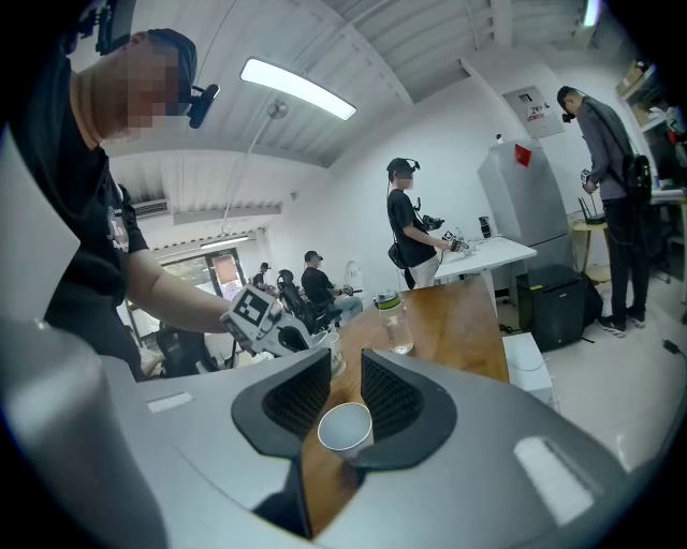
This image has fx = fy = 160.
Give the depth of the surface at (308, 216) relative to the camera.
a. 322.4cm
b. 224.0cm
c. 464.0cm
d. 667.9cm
a
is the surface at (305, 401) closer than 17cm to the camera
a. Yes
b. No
a
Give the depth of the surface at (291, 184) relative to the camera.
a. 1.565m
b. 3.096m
b
